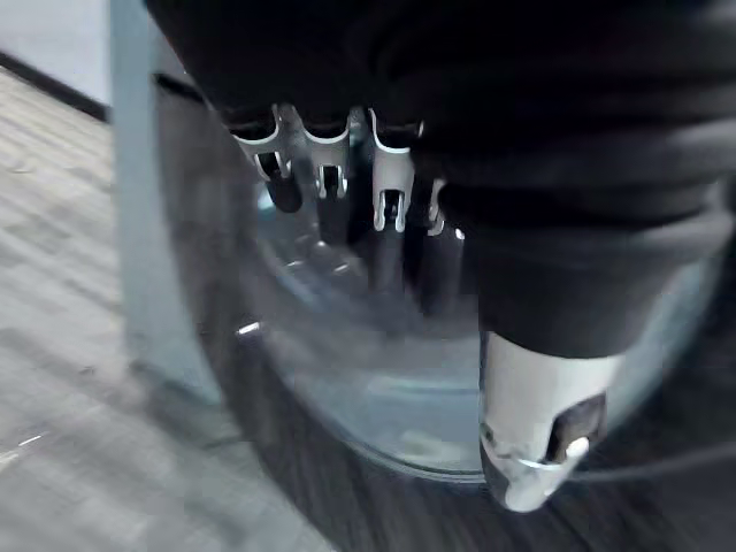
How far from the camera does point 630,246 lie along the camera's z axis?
0.050 meters

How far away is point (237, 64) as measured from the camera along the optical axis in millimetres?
75

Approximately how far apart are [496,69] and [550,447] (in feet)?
0.258

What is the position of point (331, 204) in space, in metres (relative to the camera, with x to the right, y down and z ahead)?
(-0.019, -0.036, 0.149)

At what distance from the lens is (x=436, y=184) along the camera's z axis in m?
0.109

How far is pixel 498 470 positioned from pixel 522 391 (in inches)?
0.99

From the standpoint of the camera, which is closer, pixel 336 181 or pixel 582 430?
pixel 582 430

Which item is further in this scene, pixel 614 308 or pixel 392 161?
pixel 392 161

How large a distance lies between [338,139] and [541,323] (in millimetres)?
97

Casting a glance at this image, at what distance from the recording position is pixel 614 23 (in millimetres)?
37

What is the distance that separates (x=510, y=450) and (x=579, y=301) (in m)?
0.046

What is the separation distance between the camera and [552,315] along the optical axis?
62 millimetres

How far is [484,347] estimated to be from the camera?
0.084 metres

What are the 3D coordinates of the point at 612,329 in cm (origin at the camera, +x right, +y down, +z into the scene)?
(4.1, 0.7, 6.0)

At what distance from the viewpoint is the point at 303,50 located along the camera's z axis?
6.5cm

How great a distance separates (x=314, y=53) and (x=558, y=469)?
4.10 inches

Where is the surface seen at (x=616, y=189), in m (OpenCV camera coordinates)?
(0.034, -0.014, 0.049)

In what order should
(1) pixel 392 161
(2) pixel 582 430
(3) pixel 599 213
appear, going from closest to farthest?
1. (3) pixel 599 213
2. (2) pixel 582 430
3. (1) pixel 392 161

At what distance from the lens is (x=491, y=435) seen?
0.287 feet

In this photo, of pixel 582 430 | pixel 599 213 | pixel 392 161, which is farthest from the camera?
pixel 392 161

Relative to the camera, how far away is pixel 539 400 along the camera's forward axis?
0.076 meters

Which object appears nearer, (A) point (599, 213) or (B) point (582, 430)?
(A) point (599, 213)
